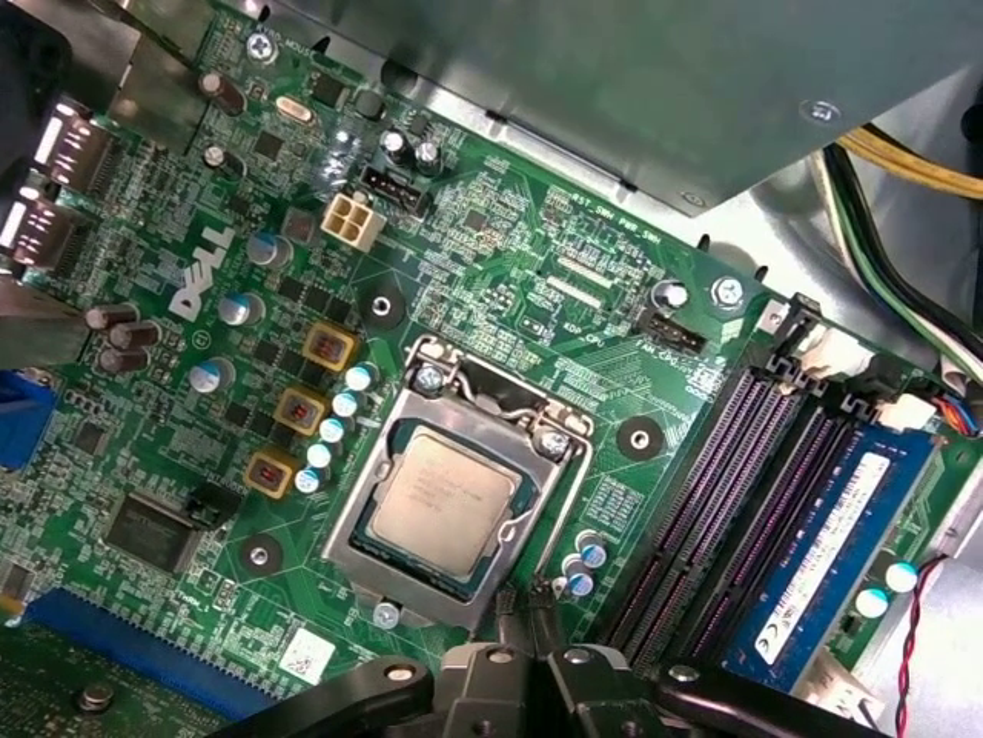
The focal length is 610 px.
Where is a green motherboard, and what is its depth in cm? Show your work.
Location: (513, 265)
Endpoints: (212, 664), (481, 138)
Size in pixels = sqrt((481 - 212)**2 + (664 - 138)**2) = 591 px
Actual size ~ 15.8 cm
Distance = focal length * actual size / size in pixels = 610 * 15.8 / 591 = 16.3 cm
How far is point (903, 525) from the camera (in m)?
0.158
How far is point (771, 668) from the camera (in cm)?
13.6
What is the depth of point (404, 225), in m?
0.155
